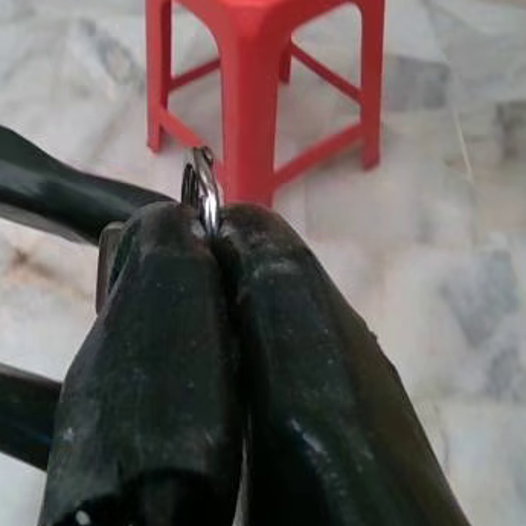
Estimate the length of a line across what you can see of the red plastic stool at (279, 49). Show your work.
True span ~ 36.7 cm
Edge pixels: (148, 49), (381, 49)
Span in the image = 381 - 148 = 233 px
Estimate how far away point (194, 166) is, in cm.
10.8
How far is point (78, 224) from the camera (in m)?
0.127
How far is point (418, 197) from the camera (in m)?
1.057
